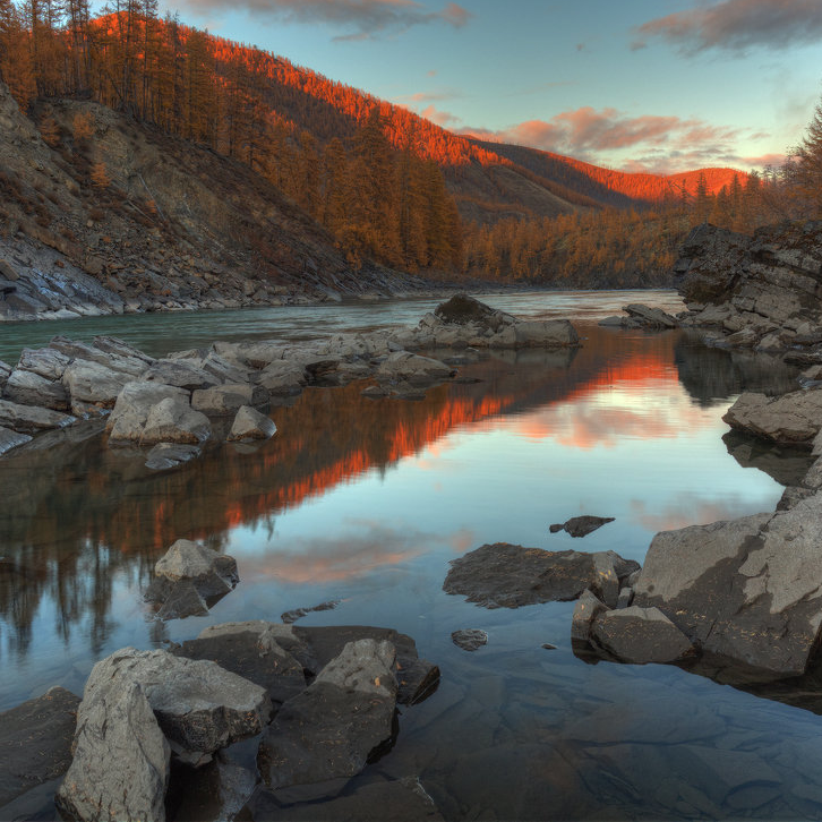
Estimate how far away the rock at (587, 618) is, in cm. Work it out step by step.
Edge pixels: (597, 597), (572, 638)
Real size ≈ 33.9 cm
Apparent size = √((597 − 572)² + (638 − 597)²) = 48 px
Focal length ≈ 660 px
Distance from the camera = focal length × real size / apparent size = 660 × 33.9 / 48 = 466.1 cm
